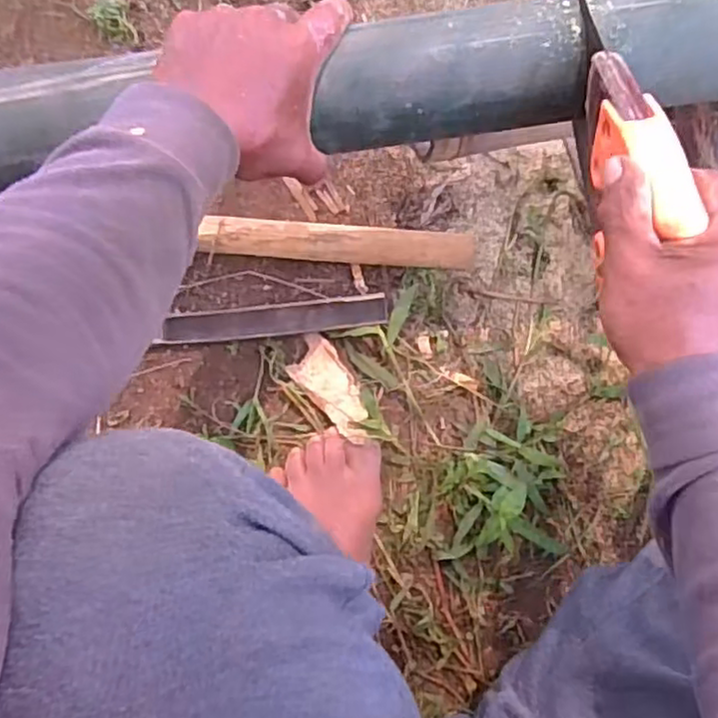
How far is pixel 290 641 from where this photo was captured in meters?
0.246

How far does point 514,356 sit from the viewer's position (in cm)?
64.2

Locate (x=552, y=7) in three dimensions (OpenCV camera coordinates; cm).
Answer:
(12.5, -22.5, 42.3)

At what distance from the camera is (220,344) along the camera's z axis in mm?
642

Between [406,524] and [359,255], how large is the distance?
25.3 centimetres

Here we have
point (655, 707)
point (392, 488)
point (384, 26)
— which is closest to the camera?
point (655, 707)

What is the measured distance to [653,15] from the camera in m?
0.413

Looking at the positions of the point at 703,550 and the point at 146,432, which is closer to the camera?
the point at 146,432

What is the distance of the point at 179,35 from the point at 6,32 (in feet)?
1.240

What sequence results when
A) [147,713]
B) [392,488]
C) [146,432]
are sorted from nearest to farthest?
[147,713] < [146,432] < [392,488]

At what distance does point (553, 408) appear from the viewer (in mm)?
632

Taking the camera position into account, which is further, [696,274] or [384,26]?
[384,26]

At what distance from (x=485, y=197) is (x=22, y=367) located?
498mm

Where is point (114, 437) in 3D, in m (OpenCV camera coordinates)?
(-0.089, 0.029, 0.258)

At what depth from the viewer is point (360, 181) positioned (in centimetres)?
66.2

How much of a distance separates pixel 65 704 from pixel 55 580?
3.4 centimetres

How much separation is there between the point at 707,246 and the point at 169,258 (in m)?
0.261

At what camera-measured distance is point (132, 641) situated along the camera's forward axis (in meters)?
0.202

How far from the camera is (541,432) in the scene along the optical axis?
24.34 inches

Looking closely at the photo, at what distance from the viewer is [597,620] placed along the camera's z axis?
442mm

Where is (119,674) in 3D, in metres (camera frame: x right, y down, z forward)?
(-0.067, 0.090, 0.200)

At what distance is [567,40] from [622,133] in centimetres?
10.4

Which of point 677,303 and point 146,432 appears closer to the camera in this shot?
point 146,432
